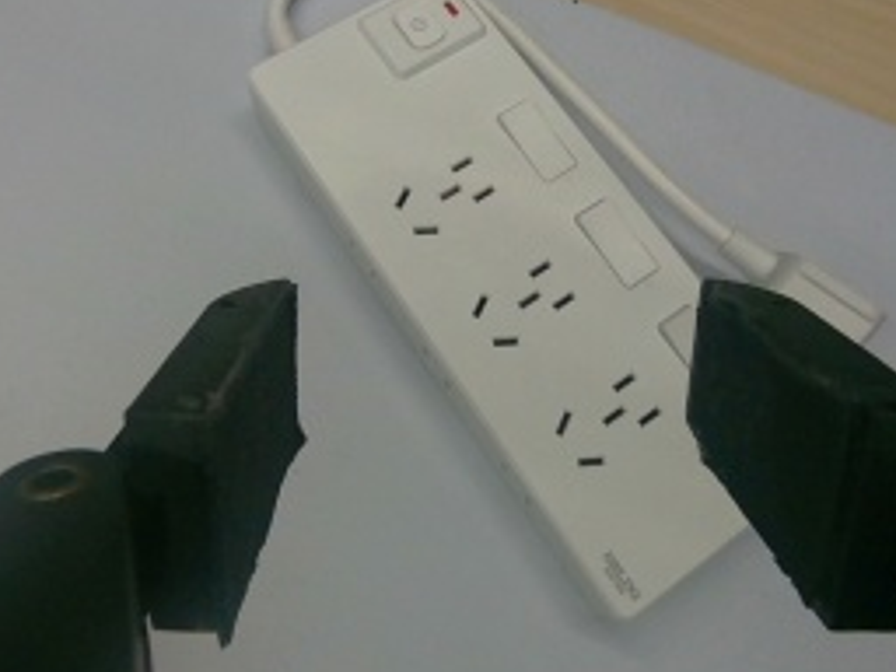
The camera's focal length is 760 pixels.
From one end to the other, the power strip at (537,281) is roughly 20.9 centimeters.
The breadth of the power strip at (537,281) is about 8.7 centimeters.
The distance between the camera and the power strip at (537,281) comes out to 24.2 centimeters.
